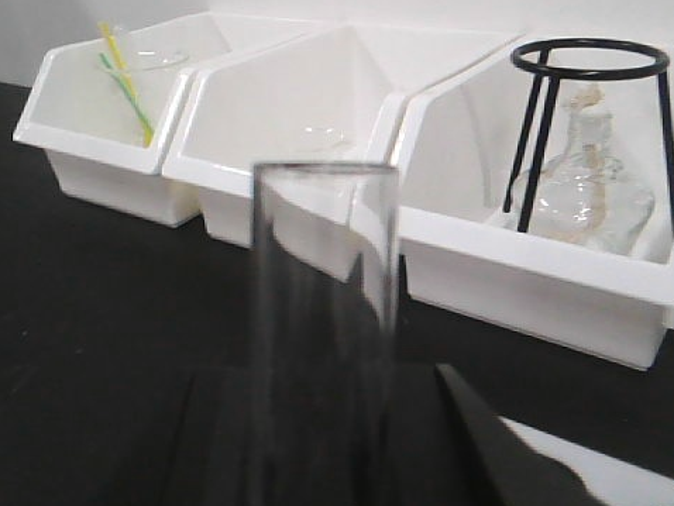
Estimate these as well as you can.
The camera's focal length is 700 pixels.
Distance from camera to the spot at pixel [230, 58]: does it exceed 30 cm? Return a boolean.
Answer:
True
Distance from camera to the spot at pixel [348, 316]: does it exceed 5 cm? Return a boolean.
Answer:
True
Distance from camera to the spot at pixel [516, 10]: does it exceed 20 cm? Return a boolean.
Answer:
True
Distance from camera to the spot at pixel [309, 69]: does it exceed 24 cm? Return a boolean.
Answer:
True
Distance from camera to the spot at pixel [504, 6]: does it exceed 30 cm? Return a boolean.
Answer:
True
Distance from camera to the spot at pixel [285, 30]: does it exceed 30 cm? Return a boolean.
Answer:
True
please estimate depth for the spot at pixel [346, 368]
Answer:
The camera is 9 cm from the spot at pixel [346, 368].
